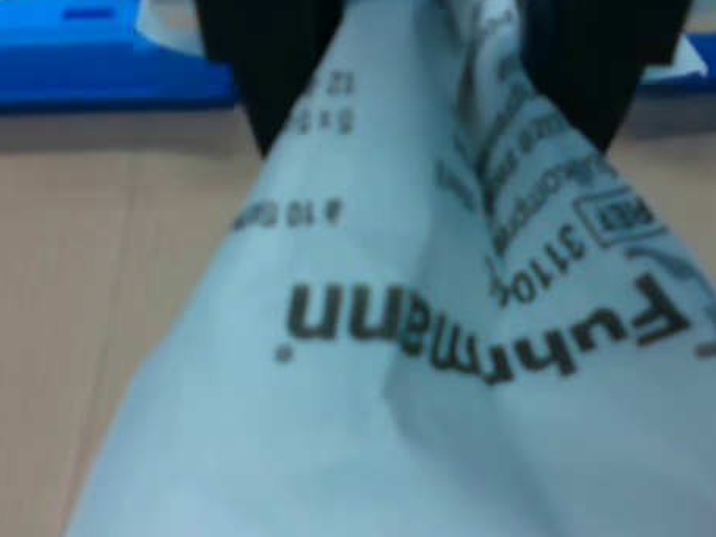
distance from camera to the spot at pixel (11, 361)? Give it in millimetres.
The camera is 373 mm from the spot at pixel (11, 361).

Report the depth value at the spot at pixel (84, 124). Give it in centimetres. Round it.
It's about 43 cm away.

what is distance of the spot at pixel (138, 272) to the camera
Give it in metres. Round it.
Its depth is about 0.39 m.

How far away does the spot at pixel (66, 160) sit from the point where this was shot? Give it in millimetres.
Depth: 421 mm.

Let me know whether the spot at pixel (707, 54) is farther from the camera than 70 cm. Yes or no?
No

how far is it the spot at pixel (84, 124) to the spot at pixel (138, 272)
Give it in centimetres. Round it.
Somewhere around 8 cm.

